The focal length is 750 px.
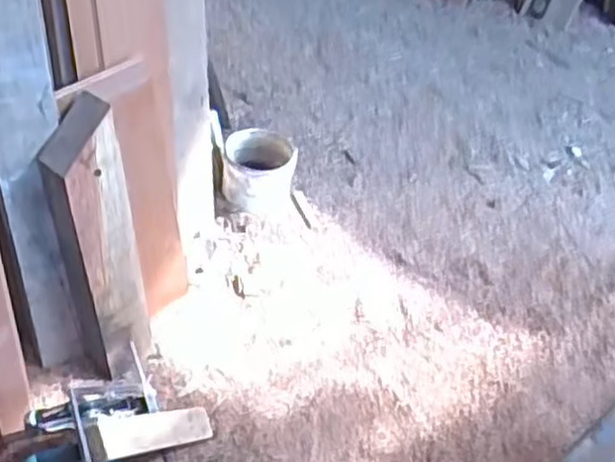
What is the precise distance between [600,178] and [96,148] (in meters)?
1.632

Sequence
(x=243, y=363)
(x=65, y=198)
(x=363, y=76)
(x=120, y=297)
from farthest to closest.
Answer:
1. (x=363, y=76)
2. (x=243, y=363)
3. (x=120, y=297)
4. (x=65, y=198)

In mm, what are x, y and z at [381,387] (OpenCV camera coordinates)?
(159, 340, 1638)

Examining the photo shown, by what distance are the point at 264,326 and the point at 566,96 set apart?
1.525 meters

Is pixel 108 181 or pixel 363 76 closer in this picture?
pixel 108 181

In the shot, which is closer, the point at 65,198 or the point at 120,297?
the point at 65,198

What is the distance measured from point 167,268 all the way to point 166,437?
40.5 cm

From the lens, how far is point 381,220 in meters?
2.057

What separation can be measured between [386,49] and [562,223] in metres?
1.028

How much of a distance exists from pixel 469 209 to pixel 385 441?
0.842 metres

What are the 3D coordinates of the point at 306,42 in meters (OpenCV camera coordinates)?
(-0.008, -0.689, 2.772)

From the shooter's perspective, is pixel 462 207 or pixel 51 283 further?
pixel 462 207

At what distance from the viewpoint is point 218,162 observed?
76.07 inches

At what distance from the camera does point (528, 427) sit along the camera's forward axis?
58.88 inches

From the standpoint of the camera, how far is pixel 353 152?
2251mm

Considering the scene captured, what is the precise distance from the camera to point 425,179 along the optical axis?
2.224 metres

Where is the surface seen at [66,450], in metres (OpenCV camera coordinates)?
(-0.412, 0.376, 1.238)

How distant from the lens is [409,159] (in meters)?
2.290

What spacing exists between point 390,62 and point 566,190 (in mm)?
815

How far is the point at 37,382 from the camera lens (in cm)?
150.3

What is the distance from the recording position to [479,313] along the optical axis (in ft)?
5.978

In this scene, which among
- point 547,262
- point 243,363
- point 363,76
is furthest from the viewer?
point 363,76

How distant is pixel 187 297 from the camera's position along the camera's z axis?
174.0cm
